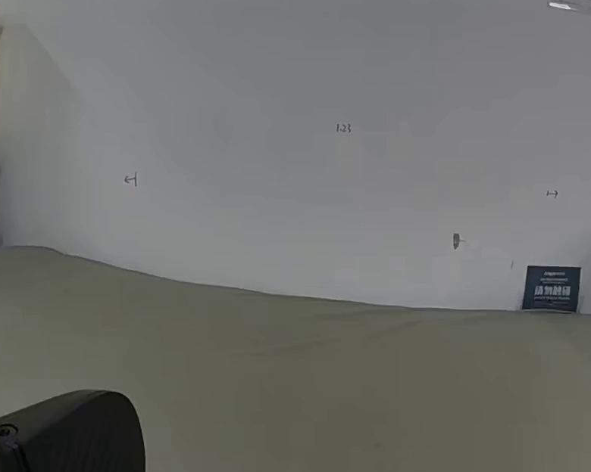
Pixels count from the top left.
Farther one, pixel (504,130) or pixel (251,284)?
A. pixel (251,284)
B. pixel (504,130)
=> A. pixel (251,284)
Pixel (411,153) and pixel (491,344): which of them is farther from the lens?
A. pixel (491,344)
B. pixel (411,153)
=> B. pixel (411,153)
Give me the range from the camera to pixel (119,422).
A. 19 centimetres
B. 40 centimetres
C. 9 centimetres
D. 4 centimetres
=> C. 9 centimetres
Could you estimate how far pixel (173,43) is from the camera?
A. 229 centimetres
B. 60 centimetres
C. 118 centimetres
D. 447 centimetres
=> C. 118 centimetres
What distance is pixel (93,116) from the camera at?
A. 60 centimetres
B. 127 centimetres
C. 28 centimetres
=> B. 127 centimetres
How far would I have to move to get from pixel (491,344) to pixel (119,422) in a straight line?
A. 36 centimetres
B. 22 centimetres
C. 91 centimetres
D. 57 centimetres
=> C. 91 centimetres
